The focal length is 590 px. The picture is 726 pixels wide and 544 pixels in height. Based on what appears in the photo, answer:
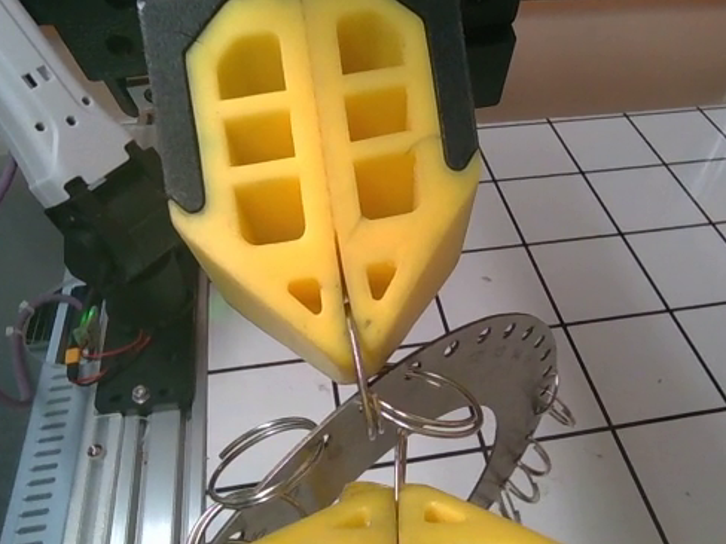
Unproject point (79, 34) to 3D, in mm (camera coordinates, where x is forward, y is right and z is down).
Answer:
(125, -58, -49)

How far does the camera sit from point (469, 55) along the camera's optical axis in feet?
0.472

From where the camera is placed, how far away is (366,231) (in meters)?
0.094

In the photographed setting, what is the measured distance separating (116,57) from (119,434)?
1.185 feet

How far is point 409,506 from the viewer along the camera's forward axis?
0.080 m

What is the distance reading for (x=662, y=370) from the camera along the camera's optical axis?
46.3 centimetres

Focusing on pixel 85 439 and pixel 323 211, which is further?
pixel 85 439

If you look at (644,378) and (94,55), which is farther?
(644,378)

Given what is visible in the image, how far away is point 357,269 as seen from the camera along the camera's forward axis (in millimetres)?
94

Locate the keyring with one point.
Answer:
[515, 358]

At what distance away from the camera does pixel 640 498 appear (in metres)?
0.390

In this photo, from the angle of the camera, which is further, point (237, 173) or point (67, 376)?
point (67, 376)

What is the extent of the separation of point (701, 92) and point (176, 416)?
31.35 inches

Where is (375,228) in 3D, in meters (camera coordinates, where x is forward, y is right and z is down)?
(0.094, 0.002, -0.007)

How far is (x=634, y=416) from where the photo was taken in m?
0.434

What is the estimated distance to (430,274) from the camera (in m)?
0.099

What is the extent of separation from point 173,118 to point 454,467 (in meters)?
0.366

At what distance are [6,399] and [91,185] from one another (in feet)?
0.609
